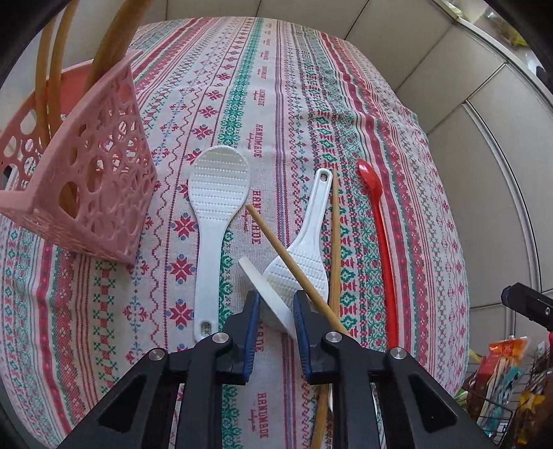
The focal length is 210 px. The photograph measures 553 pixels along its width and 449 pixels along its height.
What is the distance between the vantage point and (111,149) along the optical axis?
64 millimetres

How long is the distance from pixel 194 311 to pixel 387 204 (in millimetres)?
193

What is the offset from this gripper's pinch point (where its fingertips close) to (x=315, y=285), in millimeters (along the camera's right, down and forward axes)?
(24, -7, 4)

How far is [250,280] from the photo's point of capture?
0.421 ft

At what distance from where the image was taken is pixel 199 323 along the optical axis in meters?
0.116

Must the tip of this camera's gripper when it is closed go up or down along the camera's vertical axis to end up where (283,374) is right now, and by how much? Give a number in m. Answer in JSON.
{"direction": "down", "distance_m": 0.054}

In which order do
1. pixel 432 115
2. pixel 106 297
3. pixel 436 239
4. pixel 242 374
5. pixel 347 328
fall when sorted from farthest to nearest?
1. pixel 432 115
2. pixel 436 239
3. pixel 347 328
4. pixel 106 297
5. pixel 242 374

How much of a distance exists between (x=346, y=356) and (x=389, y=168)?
0.212 meters

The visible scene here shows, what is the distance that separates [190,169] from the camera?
141 millimetres

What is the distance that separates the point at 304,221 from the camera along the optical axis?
0.154 meters

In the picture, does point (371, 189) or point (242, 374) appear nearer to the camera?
point (242, 374)

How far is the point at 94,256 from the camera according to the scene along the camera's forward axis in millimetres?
103

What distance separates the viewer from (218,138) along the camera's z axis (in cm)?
15.8

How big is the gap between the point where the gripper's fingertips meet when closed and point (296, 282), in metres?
0.015

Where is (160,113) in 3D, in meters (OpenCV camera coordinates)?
(-0.111, -0.122, 0.150)

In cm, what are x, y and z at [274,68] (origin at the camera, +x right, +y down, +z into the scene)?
(-0.4, -24.0, 22.1)

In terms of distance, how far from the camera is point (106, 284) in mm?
106

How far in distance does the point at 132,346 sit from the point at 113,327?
1.8 cm

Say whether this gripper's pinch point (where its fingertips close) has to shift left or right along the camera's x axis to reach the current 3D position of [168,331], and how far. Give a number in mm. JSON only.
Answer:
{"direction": "left", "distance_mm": 67}

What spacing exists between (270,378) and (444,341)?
0.669 ft

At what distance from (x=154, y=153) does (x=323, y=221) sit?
0.485 feet

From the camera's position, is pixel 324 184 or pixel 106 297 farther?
pixel 324 184

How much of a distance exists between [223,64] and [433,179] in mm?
331

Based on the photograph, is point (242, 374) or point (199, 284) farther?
point (199, 284)

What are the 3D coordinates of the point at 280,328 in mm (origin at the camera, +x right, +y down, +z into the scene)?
(2, 55, 128)

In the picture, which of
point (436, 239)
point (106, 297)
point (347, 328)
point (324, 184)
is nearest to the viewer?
point (106, 297)

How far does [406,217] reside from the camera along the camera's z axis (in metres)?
0.194
